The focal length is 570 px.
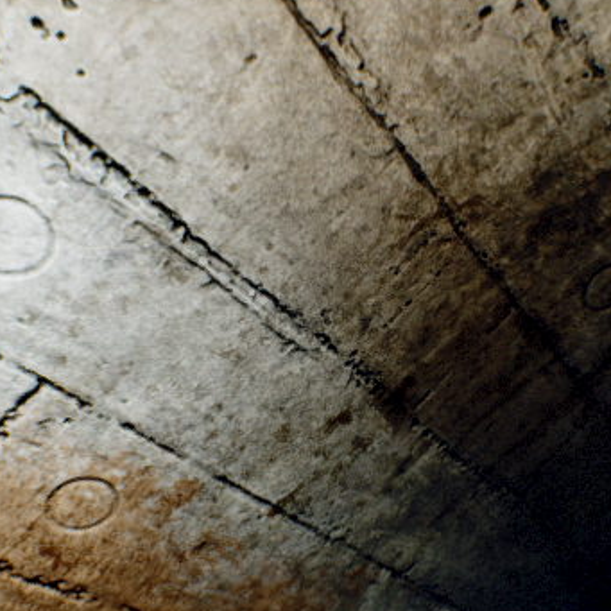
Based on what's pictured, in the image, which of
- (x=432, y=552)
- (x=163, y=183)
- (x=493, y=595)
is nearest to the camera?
(x=163, y=183)

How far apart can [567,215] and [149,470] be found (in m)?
0.94

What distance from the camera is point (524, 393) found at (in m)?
1.31

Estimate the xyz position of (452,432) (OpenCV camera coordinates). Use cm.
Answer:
(34, 30, 128)

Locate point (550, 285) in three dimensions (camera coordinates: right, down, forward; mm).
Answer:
(527, -39, 1186)

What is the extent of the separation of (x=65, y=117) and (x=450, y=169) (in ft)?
2.01

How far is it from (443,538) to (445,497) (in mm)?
137

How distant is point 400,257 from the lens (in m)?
1.07

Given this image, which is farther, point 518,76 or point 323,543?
point 323,543

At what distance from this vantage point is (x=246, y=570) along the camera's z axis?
1.22m

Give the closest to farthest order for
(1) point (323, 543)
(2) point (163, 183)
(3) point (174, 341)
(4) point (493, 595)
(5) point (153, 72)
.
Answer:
(5) point (153, 72)
(2) point (163, 183)
(3) point (174, 341)
(1) point (323, 543)
(4) point (493, 595)

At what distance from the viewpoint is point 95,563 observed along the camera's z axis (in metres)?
1.09

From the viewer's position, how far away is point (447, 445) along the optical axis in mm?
1292

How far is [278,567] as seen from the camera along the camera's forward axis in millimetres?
1251

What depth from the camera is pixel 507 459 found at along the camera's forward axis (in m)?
1.38

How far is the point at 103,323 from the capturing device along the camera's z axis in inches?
37.2

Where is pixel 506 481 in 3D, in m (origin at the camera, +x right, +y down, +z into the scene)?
(0.52, 0.46, 1.41)

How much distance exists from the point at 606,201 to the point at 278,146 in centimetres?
66

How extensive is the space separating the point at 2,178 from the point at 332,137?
48 cm

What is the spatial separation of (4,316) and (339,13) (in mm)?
668

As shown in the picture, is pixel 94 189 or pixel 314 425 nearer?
pixel 94 189

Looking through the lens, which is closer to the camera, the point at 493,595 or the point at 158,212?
the point at 158,212

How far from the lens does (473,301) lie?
1159mm
